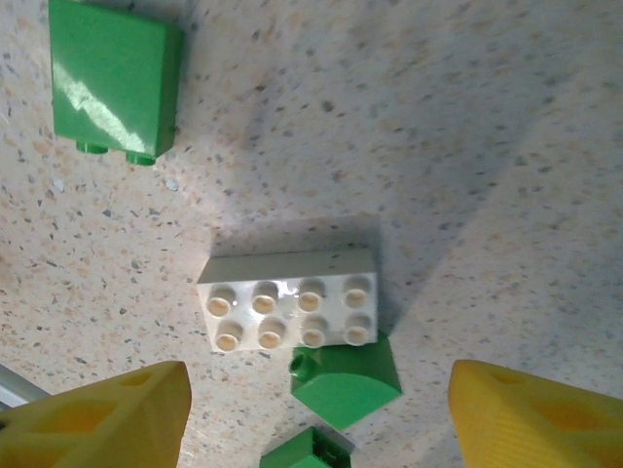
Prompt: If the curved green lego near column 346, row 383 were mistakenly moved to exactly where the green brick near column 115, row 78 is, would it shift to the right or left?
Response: left

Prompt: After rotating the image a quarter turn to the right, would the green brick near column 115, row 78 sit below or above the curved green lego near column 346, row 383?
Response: above

